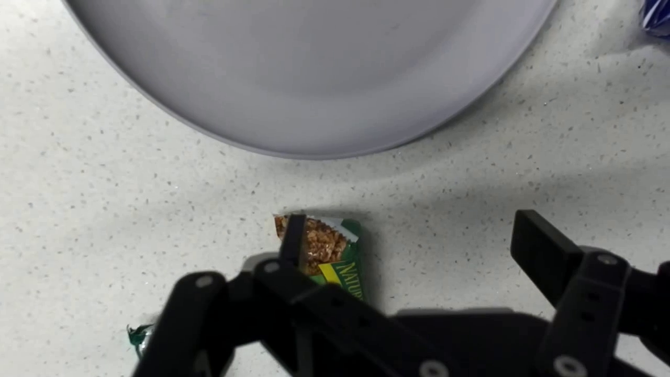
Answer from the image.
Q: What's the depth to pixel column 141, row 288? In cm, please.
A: I'd say 26.3 centimeters.
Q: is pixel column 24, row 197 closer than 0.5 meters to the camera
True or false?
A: True.
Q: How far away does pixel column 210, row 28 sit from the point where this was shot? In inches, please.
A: The depth is 8.1 inches.
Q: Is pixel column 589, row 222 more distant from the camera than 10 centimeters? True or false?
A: True.
